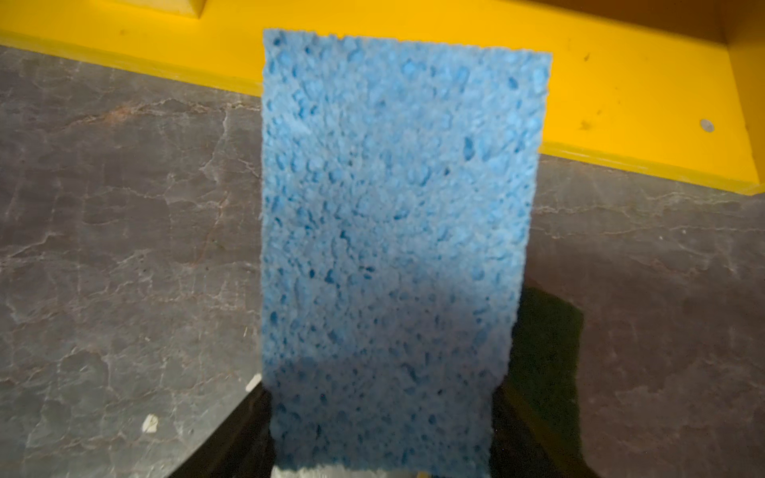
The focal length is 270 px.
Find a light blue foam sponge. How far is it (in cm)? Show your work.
Pixel: (402, 128)
Edges: (262, 247), (523, 268)
Apparent size = √((523 - 262)² + (268 - 247)²) = 262 px
Physical size ≈ 7.2 cm
Depth = focal length · physical size / apparent size = 270 · 7.2 / 262 = 7.4 cm
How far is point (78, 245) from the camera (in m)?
0.141
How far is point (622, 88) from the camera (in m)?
0.183
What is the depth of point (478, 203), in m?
0.073
